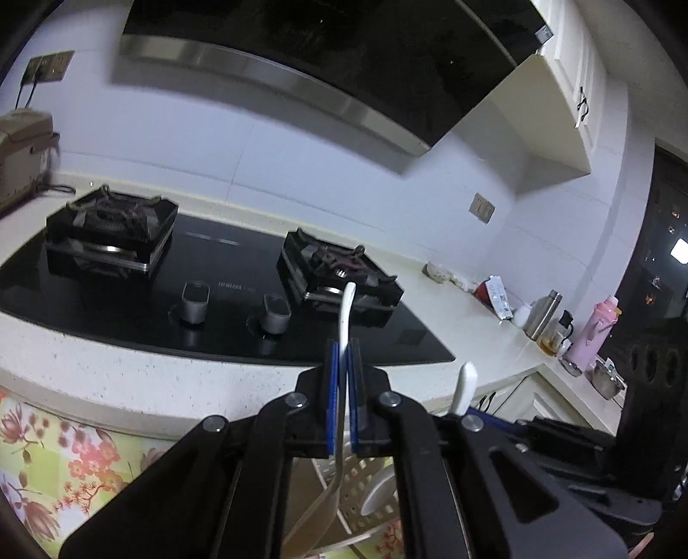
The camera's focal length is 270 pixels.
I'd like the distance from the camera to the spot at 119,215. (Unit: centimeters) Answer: 29.1
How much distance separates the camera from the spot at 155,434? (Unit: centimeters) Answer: 17.3
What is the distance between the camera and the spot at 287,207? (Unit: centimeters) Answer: 73.2
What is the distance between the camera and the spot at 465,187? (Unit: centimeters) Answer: 94.9
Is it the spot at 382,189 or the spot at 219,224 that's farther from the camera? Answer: spot at 382,189
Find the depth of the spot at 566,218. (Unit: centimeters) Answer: 86.5
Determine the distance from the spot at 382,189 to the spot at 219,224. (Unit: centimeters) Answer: 51.4
